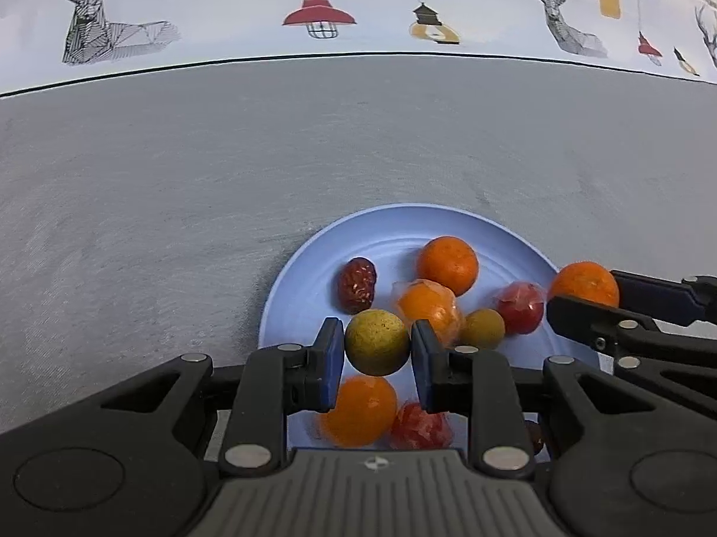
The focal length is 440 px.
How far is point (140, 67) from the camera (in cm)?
35.2
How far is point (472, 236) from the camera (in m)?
0.29
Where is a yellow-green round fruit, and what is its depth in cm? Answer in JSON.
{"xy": [377, 340], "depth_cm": 14.1}
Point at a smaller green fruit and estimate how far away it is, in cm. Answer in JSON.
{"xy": [484, 328], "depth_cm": 24.3}
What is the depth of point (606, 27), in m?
0.64
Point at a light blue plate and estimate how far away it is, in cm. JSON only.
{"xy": [299, 277], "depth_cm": 24.3}
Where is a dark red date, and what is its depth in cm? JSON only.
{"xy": [358, 286], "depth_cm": 25.0}
